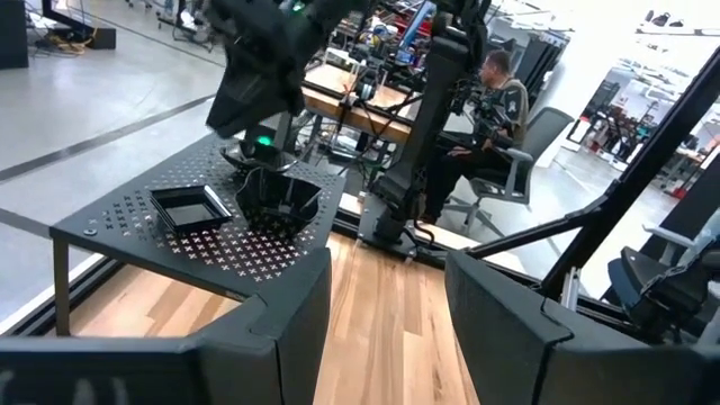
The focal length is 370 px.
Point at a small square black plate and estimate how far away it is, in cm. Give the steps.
Pixel: (194, 212)
Edges: (159, 212), (224, 206)
Span in the image = √((224 − 159)² + (212 − 206)²) = 65 px
Real span ≈ 6.2 cm
Distance from the camera = focal length × real span / span in the image = 370 × 6.2 / 65 = 35.3 cm
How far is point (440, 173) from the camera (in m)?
1.934
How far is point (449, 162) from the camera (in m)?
1.931
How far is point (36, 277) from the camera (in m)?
1.327
